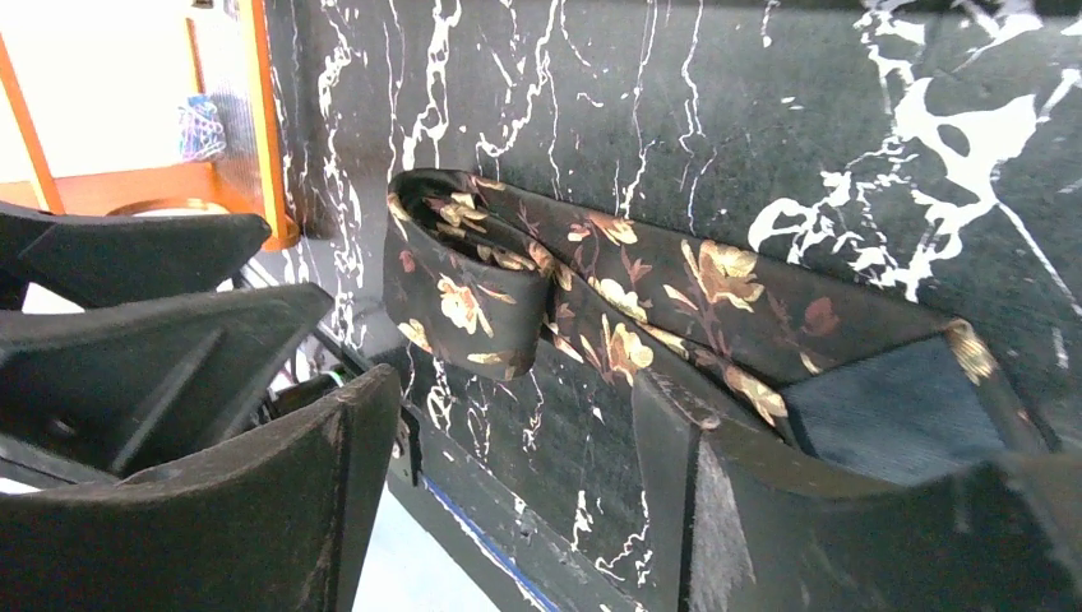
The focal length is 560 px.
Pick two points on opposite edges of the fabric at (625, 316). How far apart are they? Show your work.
True span ≈ 23.3 cm
Endpoints: (386, 250), (1039, 430)
Span in the image = √((1039 - 386)² + (430 - 250)²) = 677 px
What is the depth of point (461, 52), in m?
0.26
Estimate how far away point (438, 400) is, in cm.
37.8
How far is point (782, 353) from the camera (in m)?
0.17
